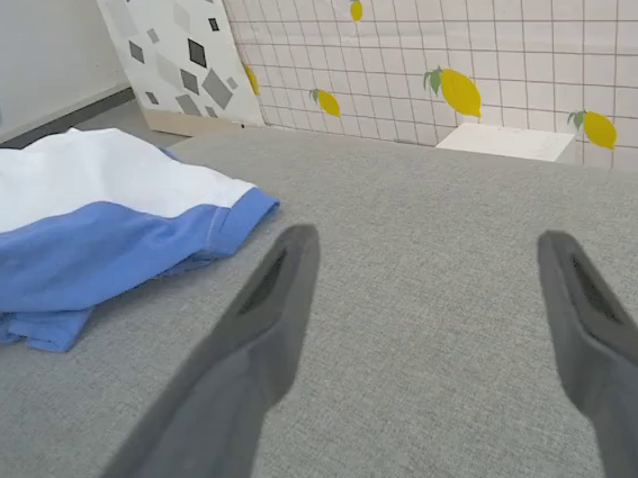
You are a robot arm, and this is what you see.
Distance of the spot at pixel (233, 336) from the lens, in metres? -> approximately 0.083 metres
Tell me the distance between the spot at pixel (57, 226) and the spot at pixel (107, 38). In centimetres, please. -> approximately 199.1 centimetres
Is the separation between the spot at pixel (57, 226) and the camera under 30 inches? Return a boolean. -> true
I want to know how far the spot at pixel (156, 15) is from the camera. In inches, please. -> approximately 57.6 inches
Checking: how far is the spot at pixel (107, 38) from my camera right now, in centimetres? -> approximately 209.0 centimetres
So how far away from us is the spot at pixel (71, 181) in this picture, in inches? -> approximately 14.8 inches
